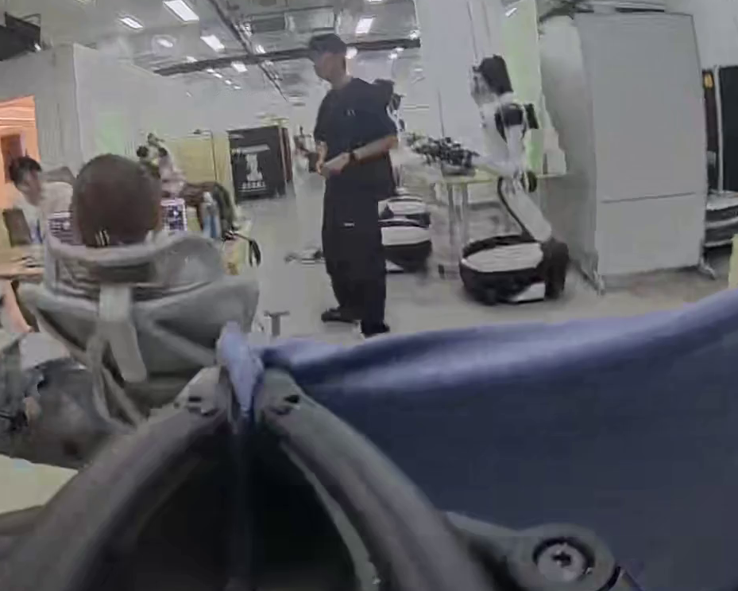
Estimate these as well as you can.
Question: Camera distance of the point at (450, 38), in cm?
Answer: Approx. 489.5 cm

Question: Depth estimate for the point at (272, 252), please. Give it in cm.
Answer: Approx. 445.7 cm

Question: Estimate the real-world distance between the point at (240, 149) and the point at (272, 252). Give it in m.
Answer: Approx. 2.793 m

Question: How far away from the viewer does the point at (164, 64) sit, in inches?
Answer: Approx. 242.7 in

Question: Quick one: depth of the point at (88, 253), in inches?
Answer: Approx. 27.5 in

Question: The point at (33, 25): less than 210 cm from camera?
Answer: No

